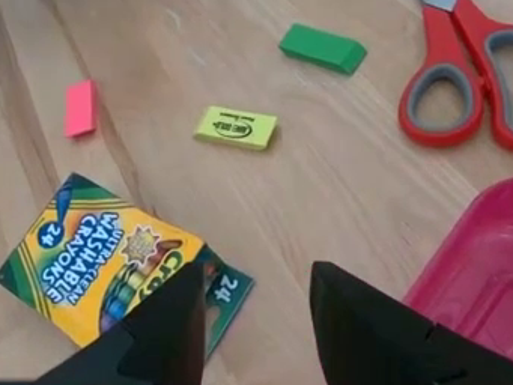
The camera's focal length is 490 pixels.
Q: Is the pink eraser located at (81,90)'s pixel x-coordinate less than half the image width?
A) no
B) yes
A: B
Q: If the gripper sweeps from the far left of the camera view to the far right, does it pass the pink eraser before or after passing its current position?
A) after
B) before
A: B
